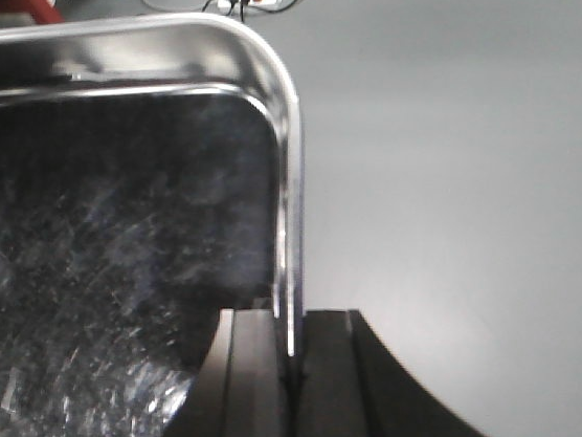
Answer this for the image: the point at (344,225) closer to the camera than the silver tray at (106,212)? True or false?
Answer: false
